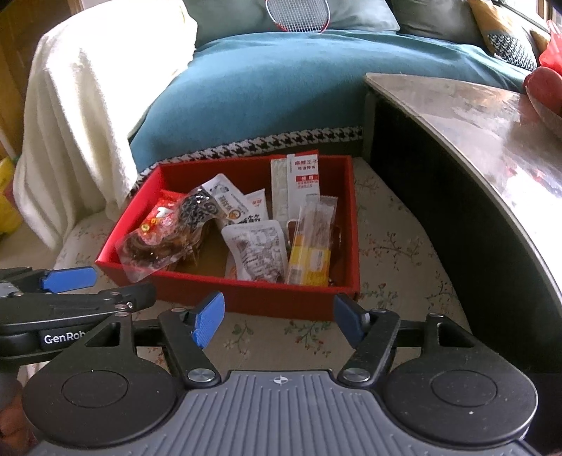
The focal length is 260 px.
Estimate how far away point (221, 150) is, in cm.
35.2
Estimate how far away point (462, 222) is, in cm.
21.0
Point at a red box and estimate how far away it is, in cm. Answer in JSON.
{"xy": [250, 174], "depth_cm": 34.9}
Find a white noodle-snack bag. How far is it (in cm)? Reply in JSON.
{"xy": [256, 244], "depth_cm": 27.8}
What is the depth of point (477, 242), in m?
0.191
